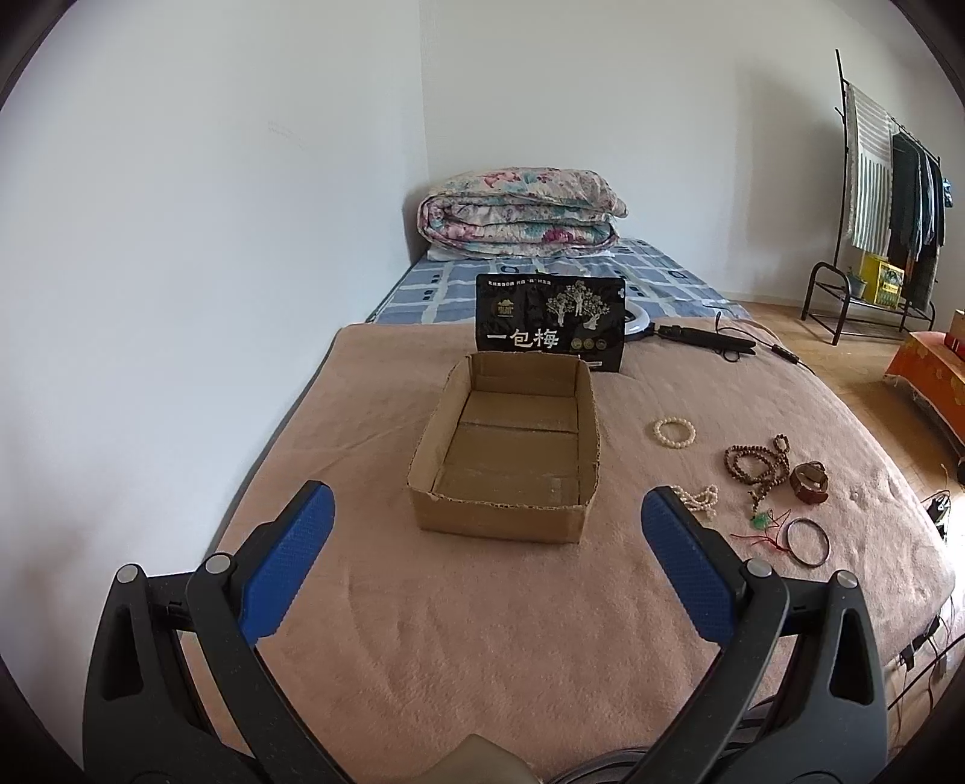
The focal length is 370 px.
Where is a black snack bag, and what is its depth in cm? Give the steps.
Pixel: (554, 314)
Edges: (476, 318), (623, 325)
Apparent size = sqrt((623 - 476)**2 + (325 - 318)**2) = 147 px
True size ~ 23.2 cm
Depth = focal length * true size / apparent size = 370 * 23.2 / 147 = 58.4 cm
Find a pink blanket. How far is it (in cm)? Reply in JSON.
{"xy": [414, 641], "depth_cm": 24.7}
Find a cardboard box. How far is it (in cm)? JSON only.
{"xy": [507, 456], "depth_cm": 42.5}
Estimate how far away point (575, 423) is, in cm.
46.8
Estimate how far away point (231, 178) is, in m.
0.344
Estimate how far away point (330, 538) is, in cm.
33.3
